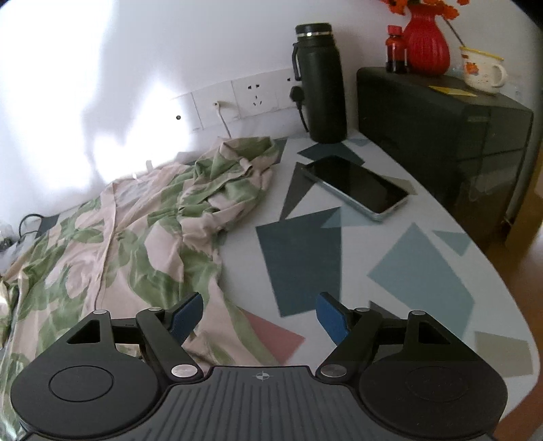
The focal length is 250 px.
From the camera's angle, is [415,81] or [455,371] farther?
[415,81]

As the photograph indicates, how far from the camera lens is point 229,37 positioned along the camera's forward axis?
0.404m

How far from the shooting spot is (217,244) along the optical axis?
1.103ft

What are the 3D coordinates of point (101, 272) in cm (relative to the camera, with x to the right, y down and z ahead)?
(-24.2, 5.8, 33.2)

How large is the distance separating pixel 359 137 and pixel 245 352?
1.584ft

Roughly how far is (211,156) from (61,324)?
15.04 inches

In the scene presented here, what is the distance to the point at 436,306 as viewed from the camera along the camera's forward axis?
207 millimetres

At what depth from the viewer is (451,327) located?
0.185 metres

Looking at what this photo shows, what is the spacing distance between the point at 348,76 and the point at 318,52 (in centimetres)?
14.2

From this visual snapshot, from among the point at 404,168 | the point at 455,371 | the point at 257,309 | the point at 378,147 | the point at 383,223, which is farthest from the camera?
the point at 378,147

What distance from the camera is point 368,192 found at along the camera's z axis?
338 mm

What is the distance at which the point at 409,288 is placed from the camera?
231mm

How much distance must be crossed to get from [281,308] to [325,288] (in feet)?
0.171

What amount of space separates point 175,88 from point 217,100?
0.096 m

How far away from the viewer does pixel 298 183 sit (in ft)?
1.340

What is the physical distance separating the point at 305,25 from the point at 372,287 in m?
0.452

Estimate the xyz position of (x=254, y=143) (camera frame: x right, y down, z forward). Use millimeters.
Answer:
(-9, -151, 402)

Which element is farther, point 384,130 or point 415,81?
point 384,130

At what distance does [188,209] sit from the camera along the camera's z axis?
0.384m

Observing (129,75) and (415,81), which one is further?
(129,75)

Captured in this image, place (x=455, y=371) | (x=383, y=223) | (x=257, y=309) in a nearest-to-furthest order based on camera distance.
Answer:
(x=455, y=371)
(x=257, y=309)
(x=383, y=223)

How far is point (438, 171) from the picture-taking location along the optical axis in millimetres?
321

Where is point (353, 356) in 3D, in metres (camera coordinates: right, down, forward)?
(0.027, 0.035, 0.064)
